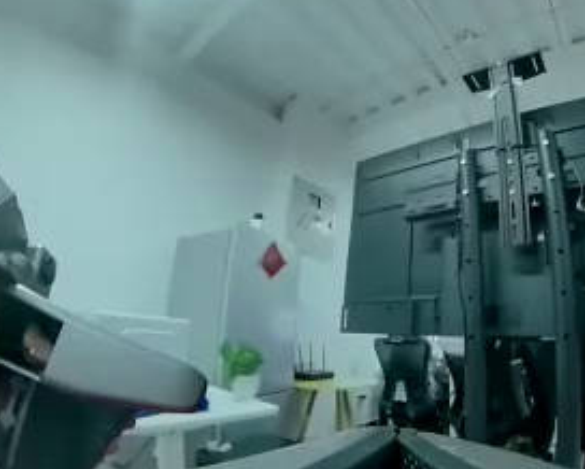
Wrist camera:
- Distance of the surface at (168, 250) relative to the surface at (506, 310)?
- 1.96 m
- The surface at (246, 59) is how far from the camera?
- 2.62 m
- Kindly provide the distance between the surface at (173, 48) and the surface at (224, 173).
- 1.05 m
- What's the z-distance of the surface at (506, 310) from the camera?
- 0.68 m
